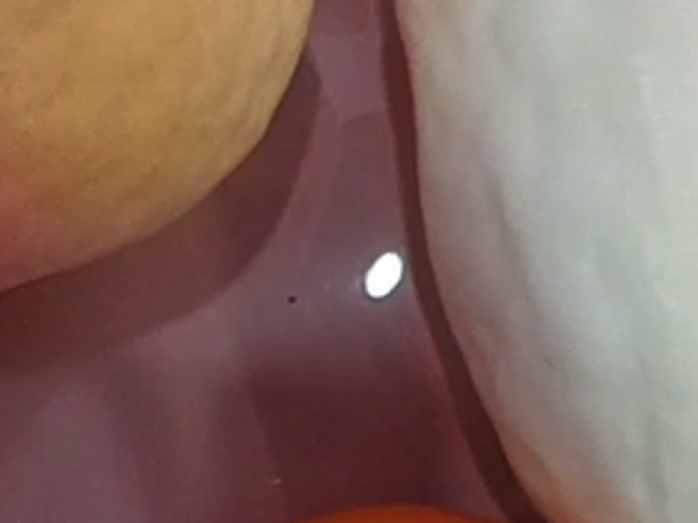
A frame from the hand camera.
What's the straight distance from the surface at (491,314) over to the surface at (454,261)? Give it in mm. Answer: around 8 millimeters
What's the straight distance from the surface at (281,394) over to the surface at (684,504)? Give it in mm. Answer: around 67 millimeters
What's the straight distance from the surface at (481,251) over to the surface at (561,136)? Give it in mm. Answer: around 17 millimeters
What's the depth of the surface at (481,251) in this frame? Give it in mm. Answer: around 98 millimeters
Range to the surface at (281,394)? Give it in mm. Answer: around 132 millimeters
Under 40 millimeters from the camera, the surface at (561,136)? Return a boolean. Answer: false
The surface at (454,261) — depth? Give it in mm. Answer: around 102 millimeters
